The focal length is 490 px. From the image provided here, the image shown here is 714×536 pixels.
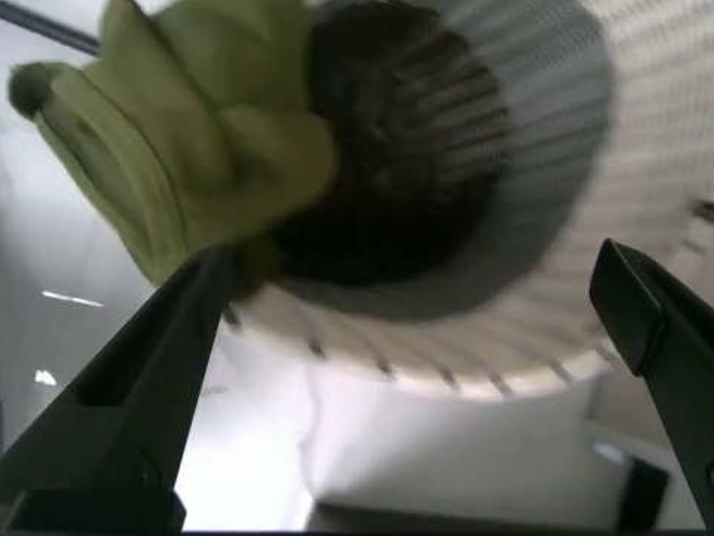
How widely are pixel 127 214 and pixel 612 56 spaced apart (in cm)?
52.0

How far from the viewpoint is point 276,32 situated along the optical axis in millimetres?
229

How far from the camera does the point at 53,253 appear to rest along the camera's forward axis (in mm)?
586

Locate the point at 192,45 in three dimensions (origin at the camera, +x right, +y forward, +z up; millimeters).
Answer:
(-70, 207, 94)

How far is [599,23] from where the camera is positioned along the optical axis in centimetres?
48.8

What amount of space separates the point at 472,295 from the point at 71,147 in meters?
0.353

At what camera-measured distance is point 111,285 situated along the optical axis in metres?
0.615

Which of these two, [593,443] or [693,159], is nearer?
[693,159]

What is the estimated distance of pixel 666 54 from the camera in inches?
18.35

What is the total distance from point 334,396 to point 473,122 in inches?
18.07

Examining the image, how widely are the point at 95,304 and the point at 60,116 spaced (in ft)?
1.495

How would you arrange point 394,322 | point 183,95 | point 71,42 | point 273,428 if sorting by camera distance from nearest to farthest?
point 183,95 → point 394,322 → point 71,42 → point 273,428

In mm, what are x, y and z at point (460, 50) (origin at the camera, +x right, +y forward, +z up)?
(131, 606, 276)

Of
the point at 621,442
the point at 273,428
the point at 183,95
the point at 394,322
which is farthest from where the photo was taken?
the point at 621,442

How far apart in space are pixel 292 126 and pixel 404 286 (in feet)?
1.188

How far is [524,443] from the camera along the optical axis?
937 mm

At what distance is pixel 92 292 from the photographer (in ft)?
1.993

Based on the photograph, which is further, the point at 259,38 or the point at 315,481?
the point at 315,481

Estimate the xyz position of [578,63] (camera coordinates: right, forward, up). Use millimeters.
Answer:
(252, 536, 232)

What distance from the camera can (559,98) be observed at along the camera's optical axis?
57.2 cm

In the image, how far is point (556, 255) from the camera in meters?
0.451

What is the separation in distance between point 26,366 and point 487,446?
742mm

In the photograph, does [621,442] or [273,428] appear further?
[621,442]
